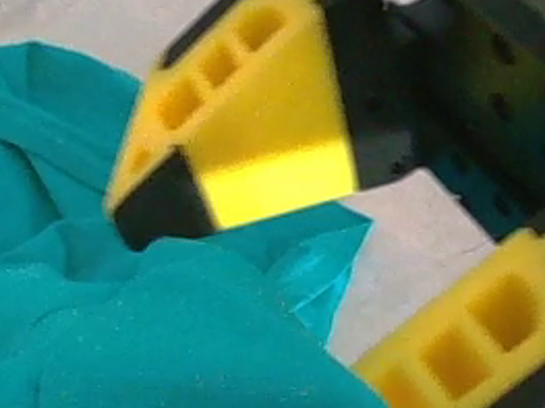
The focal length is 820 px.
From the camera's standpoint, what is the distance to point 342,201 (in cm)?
46.9

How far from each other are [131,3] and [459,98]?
13.92 inches

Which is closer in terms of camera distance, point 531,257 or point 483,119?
point 531,257

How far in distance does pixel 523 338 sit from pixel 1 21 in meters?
0.394

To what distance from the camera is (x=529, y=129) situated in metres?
0.153

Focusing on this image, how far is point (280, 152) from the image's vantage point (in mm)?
184

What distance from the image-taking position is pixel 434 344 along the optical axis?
0.403 ft

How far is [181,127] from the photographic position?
0.566ft

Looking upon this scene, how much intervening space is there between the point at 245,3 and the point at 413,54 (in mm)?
39

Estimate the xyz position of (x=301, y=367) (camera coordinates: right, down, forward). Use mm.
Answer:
(4, 23, 113)

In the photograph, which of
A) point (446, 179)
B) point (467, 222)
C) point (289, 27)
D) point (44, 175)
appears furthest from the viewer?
point (467, 222)

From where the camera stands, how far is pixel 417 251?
1.531ft

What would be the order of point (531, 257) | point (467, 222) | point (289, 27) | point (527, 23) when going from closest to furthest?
point (531, 257) < point (527, 23) < point (289, 27) < point (467, 222)

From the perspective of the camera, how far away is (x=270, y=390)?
0.112 m

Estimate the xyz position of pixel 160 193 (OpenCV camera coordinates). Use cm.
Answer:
(-2.3, -0.2, 17.5)

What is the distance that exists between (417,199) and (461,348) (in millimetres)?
374

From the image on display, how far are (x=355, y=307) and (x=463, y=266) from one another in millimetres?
83

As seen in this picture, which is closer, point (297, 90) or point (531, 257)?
point (531, 257)

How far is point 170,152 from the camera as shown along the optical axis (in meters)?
0.170

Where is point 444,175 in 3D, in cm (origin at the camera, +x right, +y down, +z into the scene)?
(4.3, -0.7, 19.9)

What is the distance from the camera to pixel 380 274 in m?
0.448

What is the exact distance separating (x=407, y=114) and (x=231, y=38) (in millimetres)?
48

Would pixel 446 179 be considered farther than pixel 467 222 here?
No
